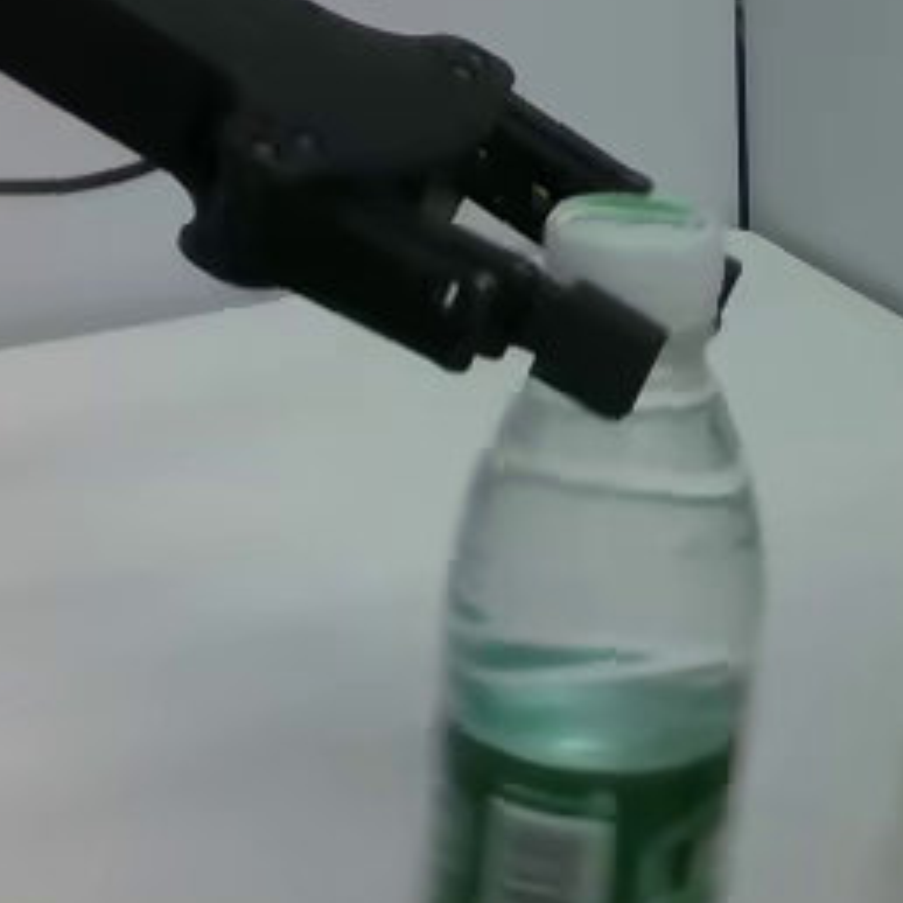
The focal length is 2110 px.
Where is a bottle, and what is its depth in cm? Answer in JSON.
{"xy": [607, 603], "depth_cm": 38.3}
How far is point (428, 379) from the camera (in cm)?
81.8
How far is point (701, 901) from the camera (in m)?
0.409
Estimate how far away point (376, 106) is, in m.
0.374
